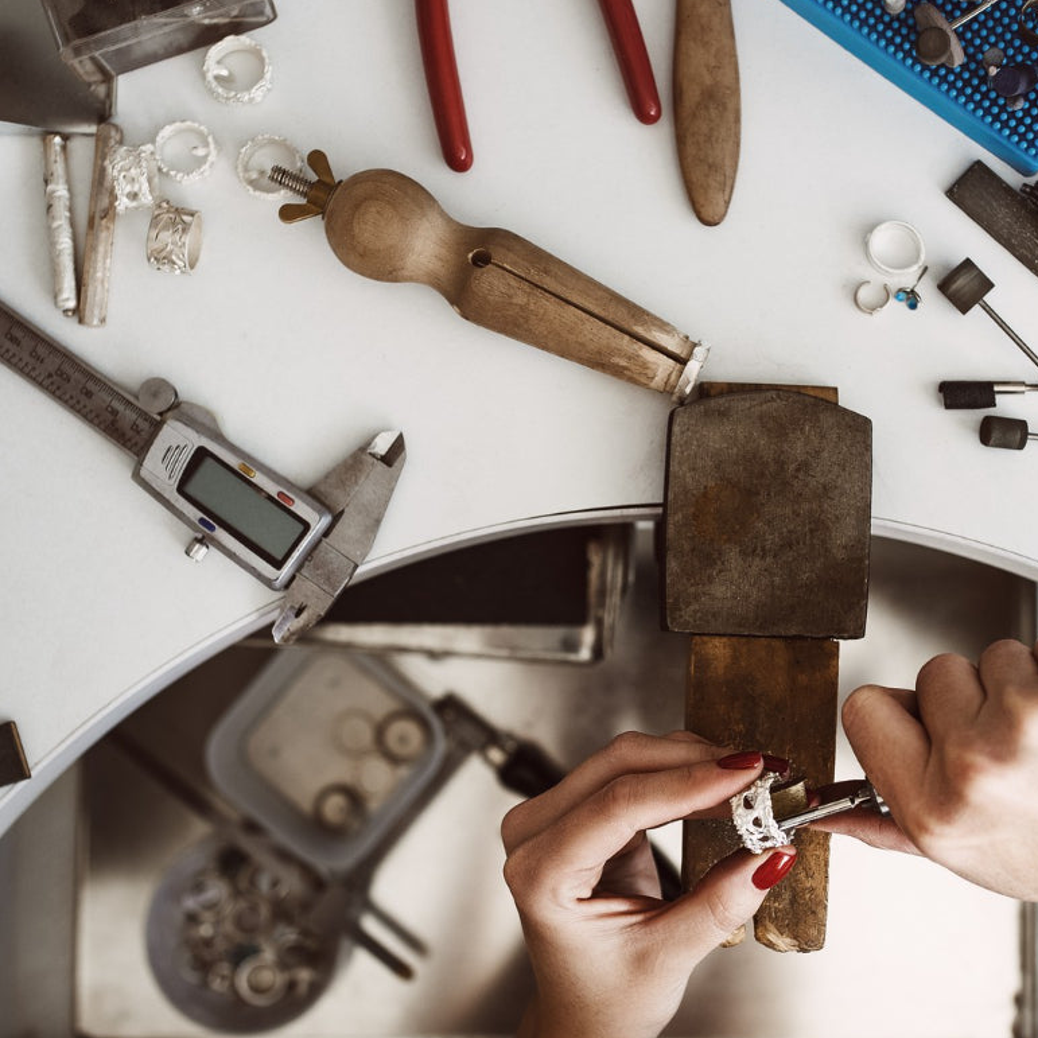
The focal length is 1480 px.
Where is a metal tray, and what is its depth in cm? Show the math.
Pixel: (478, 913)
Edge pixels: (82, 897), (1019, 905)
Apparent span = √((1019 - 82)² + (905 - 897)²) = 937 px
True span ≈ 39.4 cm
Distance = focal length × true span / apparent span = 1480 × 39.4 / 937 = 62.2 cm
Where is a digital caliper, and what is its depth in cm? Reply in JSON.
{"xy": [131, 422], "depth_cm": 45.8}
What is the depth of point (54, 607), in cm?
46.2
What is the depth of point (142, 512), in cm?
46.2
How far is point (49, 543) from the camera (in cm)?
46.2
